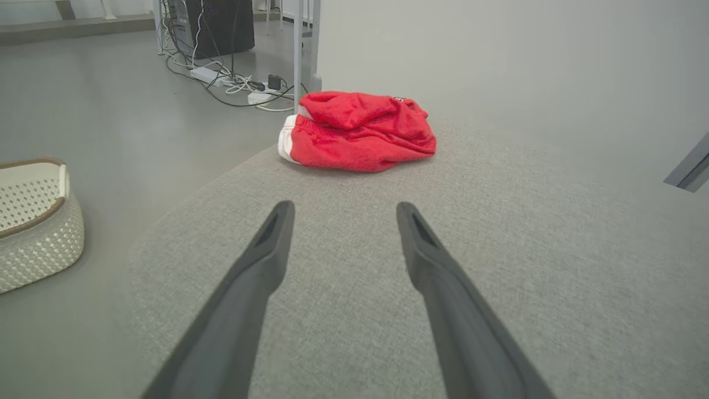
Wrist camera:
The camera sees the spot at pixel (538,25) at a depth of 58 cm.
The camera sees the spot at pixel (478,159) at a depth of 33 cm.
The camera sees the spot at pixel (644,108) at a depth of 55 cm.
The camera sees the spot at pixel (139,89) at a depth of 135 cm.
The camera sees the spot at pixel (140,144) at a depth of 101 cm.
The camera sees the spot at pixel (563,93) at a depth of 62 cm.
